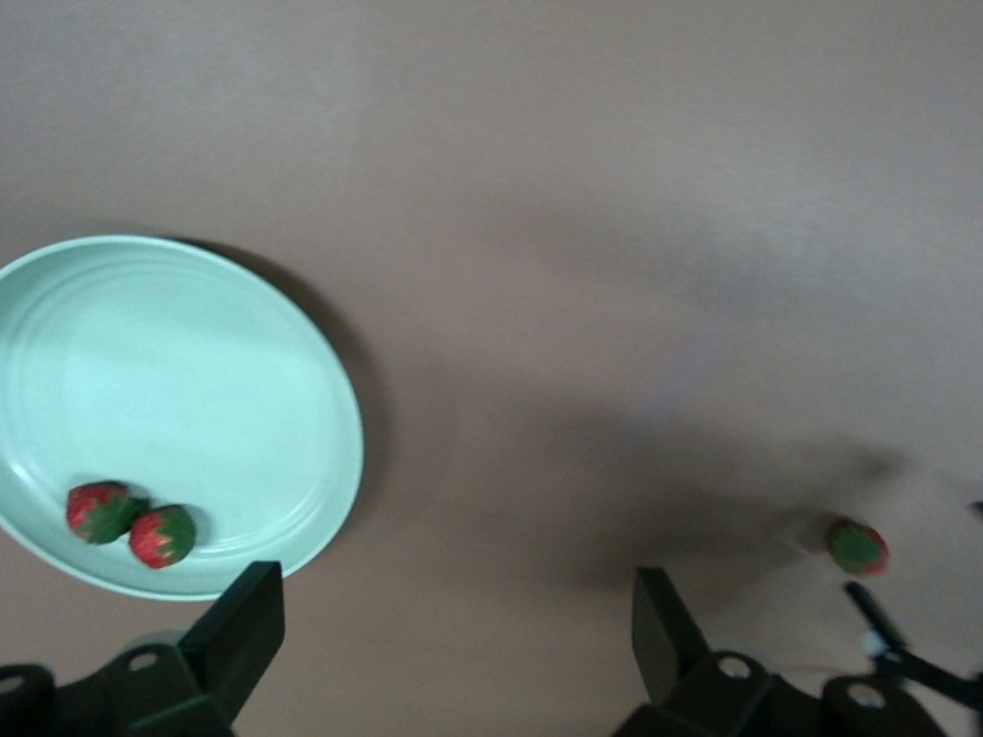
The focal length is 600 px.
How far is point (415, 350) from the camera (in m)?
0.31
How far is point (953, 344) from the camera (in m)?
0.33
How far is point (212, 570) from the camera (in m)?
0.33
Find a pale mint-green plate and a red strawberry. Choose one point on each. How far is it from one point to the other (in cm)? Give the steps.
Pale mint-green plate: at (162, 372), depth ≈ 30.3 cm
Red strawberry: at (162, 533), depth ≈ 31.1 cm
Offset in the image plane ≈ 8.5 cm
Depth offset = 31.1 − 30.3 = 0.8 cm
Distance = √(offset in the image plane² + depth offset²) = √(8.5² + 0.8²) = 8.5 cm
